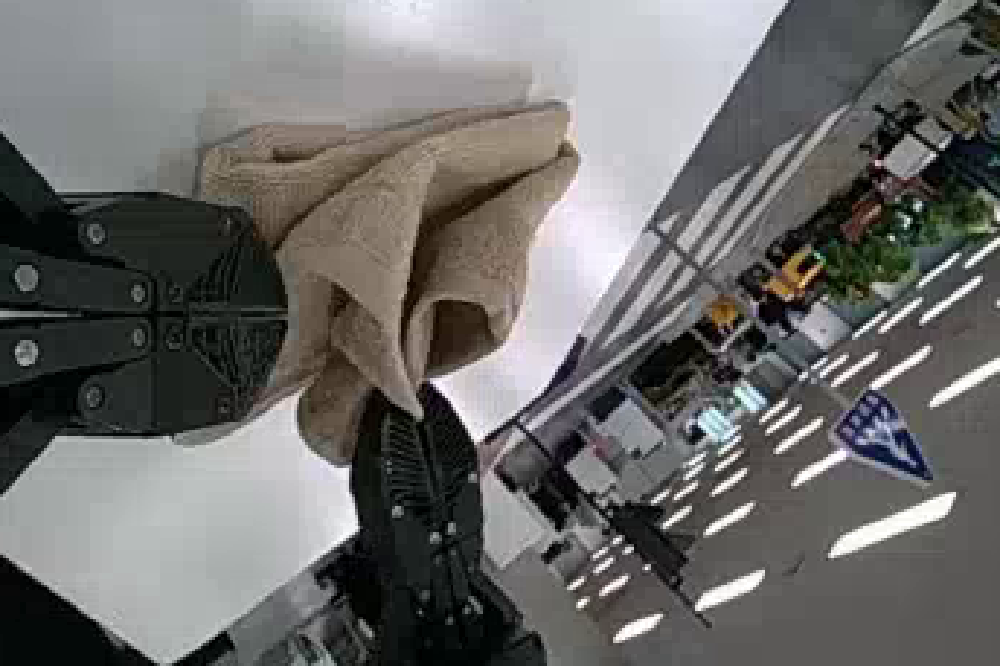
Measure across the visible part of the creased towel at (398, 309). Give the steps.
True size ≈ 12.0 cm
Endpoints: (384, 133), (407, 411)
Size in the image = √((407 − 384)² + (411 − 133)²) = 279 px
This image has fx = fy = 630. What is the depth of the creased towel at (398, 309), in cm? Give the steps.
Distance from the camera = focal length × true size ÷ size in the image = 630 × 12.0 ÷ 279 = 27.1 cm
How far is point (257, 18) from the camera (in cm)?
19.3
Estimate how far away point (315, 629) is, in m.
5.019
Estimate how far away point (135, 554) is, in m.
0.414
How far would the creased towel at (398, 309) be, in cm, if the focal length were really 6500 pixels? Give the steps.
Distance from the camera = focal length × true size ÷ size in the image = 6500 × 12.0 ÷ 279 = 279.6 cm
